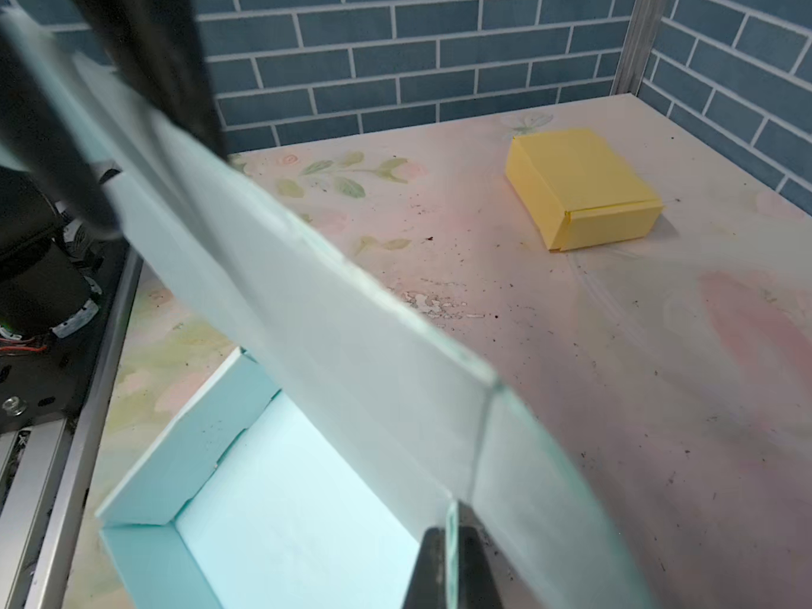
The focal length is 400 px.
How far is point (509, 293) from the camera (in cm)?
37.7
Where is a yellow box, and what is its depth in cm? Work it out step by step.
Position in the image: (584, 193)
Endpoints: (520, 197), (638, 176)
Apparent span = sqrt((638 - 520)^2 + (197 - 176)^2) = 120 px
Real span: about 12.3 cm
Depth = focal length * real span / apparent span = 400 * 12.3 / 120 = 41.0 cm
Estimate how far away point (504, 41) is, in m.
0.614
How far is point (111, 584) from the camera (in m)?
0.231
